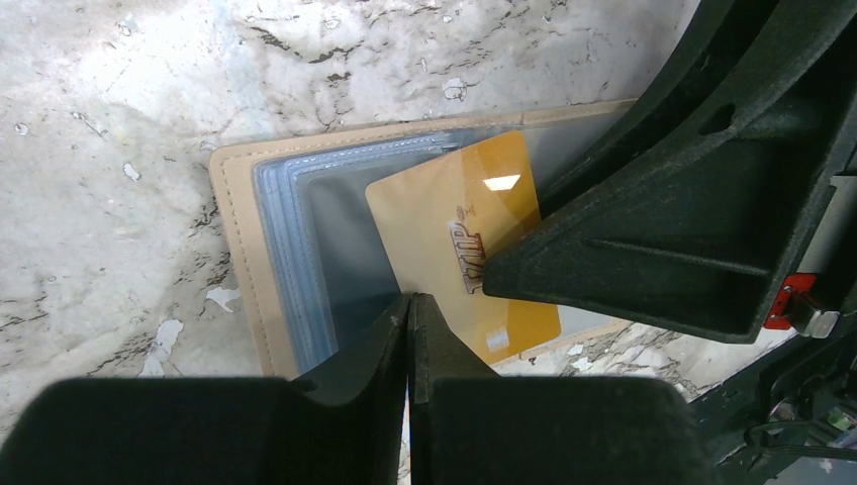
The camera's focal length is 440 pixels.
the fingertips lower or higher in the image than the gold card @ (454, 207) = lower
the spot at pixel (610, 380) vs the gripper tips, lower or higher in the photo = lower
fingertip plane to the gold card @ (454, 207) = 2 cm
